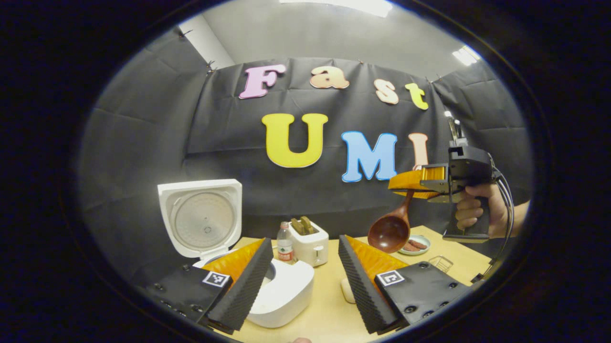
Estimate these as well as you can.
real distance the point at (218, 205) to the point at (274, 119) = 59.0 cm
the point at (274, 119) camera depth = 76.4 cm
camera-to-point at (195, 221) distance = 31.4 cm
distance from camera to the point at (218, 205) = 38.0 cm
